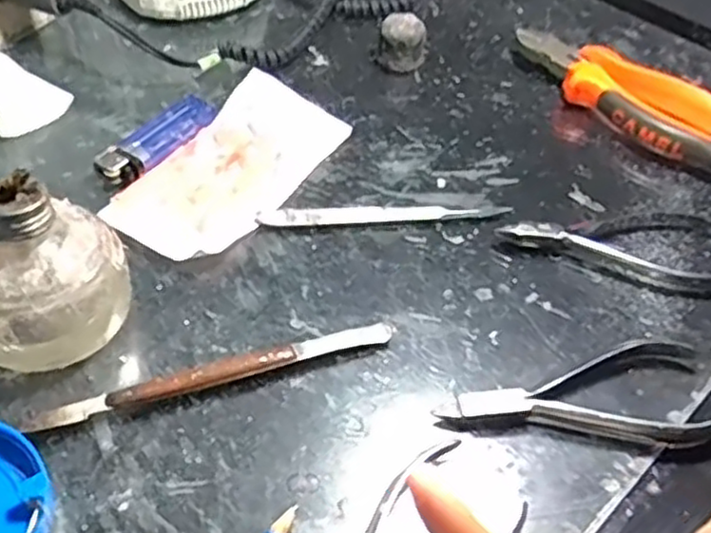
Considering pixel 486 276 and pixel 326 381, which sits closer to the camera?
pixel 326 381

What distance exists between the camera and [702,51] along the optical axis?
0.523 meters

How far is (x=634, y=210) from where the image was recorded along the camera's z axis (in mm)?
413

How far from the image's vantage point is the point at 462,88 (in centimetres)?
48.0

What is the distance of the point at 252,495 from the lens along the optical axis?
11.37 inches

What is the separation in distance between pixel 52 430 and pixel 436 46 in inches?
14.27

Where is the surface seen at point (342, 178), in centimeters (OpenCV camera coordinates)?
(-0.8, -5.1, 41.6)

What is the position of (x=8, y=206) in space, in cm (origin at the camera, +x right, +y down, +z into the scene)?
(-13.7, -2.4, 27.9)

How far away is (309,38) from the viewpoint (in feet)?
1.602

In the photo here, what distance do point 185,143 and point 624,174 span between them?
26.1cm

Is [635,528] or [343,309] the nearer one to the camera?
[635,528]

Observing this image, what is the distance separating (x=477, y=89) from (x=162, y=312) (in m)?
0.259

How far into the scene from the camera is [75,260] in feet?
0.993

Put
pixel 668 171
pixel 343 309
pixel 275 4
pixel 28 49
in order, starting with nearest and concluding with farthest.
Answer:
pixel 343 309 < pixel 668 171 < pixel 28 49 < pixel 275 4

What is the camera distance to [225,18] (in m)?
0.521

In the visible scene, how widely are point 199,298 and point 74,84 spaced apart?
7.94 inches

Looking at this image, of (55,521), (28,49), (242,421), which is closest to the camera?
(55,521)

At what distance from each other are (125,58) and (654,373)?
0.374m

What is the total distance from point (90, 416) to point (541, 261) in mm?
233

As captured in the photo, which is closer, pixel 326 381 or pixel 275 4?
pixel 326 381

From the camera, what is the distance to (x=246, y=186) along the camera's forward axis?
40.0 centimetres

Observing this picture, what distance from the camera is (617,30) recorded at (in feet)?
1.782

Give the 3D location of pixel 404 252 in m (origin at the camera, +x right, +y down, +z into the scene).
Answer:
(0.025, -0.007, 0.381)
